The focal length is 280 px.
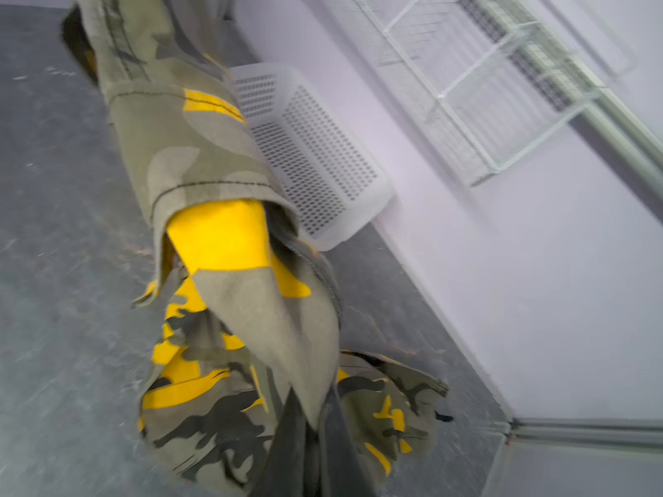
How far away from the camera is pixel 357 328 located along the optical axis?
51.5 centimetres

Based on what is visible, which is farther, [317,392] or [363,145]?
[363,145]

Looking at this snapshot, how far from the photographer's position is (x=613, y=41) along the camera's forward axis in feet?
1.167

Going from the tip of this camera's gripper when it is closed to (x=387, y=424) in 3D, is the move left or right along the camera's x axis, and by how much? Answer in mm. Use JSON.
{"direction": "right", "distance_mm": 89}

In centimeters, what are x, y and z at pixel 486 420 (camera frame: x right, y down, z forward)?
(29.7, 31.2, 58.1)

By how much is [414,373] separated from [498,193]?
0.325m

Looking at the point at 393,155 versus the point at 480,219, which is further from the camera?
the point at 393,155

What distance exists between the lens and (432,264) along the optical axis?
638mm

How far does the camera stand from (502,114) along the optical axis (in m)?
0.451

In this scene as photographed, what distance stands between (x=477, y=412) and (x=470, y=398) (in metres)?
0.026

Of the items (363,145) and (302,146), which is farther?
(302,146)

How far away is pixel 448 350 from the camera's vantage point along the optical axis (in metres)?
0.605

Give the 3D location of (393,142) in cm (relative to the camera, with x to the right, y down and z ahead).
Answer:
(12.6, -20.8, 58.8)

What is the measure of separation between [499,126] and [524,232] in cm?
17.4

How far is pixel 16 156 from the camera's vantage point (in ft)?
1.139

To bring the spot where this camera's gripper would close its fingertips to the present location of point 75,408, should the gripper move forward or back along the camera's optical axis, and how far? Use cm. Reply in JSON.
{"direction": "forward", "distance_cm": 19.3}

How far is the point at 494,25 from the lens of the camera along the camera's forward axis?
1.348 ft

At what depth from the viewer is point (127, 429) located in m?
0.304

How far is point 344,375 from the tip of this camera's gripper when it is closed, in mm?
366

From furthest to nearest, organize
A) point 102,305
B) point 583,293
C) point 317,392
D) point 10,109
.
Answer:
point 583,293 > point 10,109 > point 102,305 > point 317,392

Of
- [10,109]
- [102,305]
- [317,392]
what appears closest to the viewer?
[317,392]

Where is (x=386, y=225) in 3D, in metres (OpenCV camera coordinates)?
(0.127, -0.052, 0.673)

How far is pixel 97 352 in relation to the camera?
315 mm

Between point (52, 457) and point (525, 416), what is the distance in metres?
0.794

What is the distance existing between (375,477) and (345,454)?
39.5cm

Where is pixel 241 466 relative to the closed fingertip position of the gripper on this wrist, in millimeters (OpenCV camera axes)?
(-93, 181, 216)

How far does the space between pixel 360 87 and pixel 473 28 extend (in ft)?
0.715
